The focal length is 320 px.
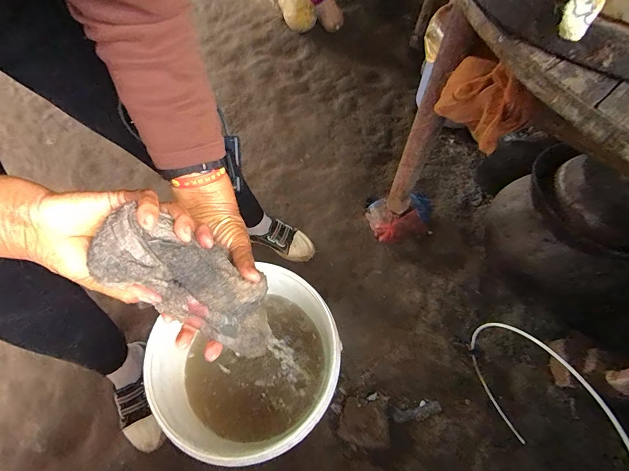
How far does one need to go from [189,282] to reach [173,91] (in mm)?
186

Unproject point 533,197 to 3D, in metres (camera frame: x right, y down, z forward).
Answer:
(0.488, -0.084, 0.717)

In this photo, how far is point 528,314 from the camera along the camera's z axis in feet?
2.743

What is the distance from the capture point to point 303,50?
138.1 cm

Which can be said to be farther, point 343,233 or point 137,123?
point 343,233

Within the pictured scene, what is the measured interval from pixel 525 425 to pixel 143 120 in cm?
94.0

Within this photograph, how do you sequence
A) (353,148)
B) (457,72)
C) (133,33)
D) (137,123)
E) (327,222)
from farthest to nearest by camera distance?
(353,148) → (327,222) → (457,72) → (137,123) → (133,33)

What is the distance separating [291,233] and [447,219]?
492 millimetres

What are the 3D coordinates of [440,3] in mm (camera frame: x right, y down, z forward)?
(440, -813, 1126)

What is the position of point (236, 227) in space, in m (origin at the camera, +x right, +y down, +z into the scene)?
(-0.085, -0.009, 0.353)

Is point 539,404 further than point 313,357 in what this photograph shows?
Yes

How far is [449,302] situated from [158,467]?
0.792 meters

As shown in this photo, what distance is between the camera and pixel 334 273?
909mm

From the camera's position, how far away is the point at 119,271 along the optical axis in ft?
0.857

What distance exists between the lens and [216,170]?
359 millimetres

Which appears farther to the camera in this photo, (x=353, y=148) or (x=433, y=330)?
(x=353, y=148)

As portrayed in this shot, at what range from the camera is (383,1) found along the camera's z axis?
1.558 metres

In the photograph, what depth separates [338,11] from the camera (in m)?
1.381

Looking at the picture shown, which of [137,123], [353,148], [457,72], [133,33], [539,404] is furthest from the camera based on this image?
[353,148]

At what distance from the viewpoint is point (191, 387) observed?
592 millimetres

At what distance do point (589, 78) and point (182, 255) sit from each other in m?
0.383

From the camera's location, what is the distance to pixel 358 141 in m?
1.169

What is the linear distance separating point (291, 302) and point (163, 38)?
1.611 feet
